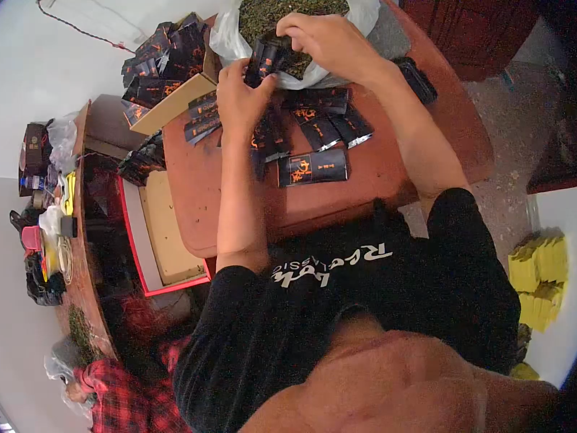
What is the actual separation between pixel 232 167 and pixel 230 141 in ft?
0.13

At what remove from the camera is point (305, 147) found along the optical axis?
0.40m

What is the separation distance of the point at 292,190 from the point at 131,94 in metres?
0.45

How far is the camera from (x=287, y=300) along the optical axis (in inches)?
13.01

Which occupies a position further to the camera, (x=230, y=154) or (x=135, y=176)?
(x=135, y=176)

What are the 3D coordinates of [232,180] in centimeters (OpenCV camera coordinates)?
(-8.4, -5.4, 32.5)

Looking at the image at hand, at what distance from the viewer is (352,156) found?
0.39m

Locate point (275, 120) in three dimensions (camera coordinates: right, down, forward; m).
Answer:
(-0.023, -0.191, 0.412)

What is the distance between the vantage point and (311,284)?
1.087ft

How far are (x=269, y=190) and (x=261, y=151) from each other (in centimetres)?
7.8

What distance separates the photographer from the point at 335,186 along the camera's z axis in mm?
402

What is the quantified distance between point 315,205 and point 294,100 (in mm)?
210

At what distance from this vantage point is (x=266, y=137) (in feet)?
1.37

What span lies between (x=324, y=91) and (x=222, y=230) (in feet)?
1.05

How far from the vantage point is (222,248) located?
0.35 metres

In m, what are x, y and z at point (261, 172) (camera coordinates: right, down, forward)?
(-0.053, -0.086, 0.433)

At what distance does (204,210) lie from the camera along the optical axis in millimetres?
489

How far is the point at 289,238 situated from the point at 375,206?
7.07 inches

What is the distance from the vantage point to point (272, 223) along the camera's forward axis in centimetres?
45.0
